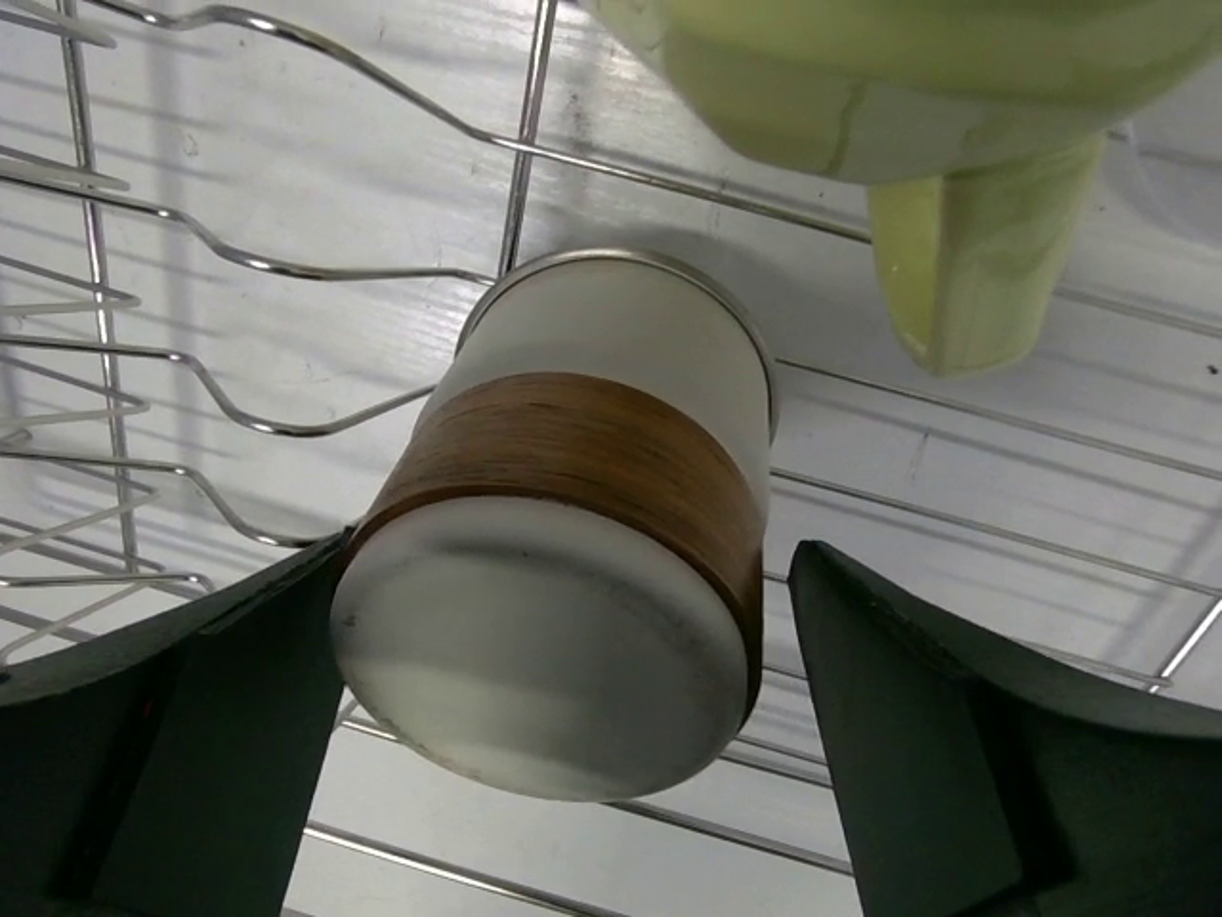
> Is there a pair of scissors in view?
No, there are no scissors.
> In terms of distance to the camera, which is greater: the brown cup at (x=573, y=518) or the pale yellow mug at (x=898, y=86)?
the brown cup
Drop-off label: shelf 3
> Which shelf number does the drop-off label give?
The drop-off label gives shelf 3.
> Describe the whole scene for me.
A white cup-like container with a brown wood-look band sits upside down in a metal wire rack over a white surface. Dark gripper fingers come in from the lower left and lower right, on either side of it. A glossy pale yellow-green item with a part sticking out is at the upper right.
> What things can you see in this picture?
A white cup with a brown band, a pale yellow-green item, a metal wire rack, and two dark gripper fingers.
